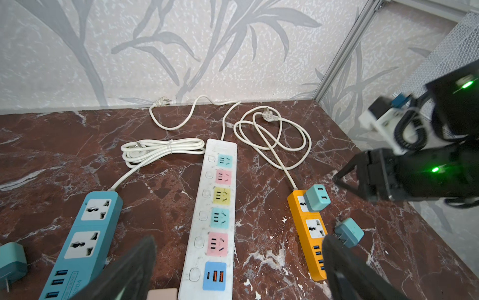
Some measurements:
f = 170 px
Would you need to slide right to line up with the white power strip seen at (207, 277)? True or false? False.
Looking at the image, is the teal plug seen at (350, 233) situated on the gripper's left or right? right
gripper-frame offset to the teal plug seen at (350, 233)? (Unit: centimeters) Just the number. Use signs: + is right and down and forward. (24.1, 22.4, 18.1)
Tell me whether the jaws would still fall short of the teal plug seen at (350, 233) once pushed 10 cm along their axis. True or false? True.
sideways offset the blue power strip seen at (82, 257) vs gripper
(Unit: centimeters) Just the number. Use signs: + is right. -22.3
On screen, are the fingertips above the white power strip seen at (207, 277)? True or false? True.
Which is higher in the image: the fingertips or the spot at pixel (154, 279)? The fingertips.
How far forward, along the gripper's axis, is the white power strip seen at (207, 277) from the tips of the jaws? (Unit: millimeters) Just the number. 88
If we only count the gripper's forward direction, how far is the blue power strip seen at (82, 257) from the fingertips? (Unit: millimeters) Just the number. 92
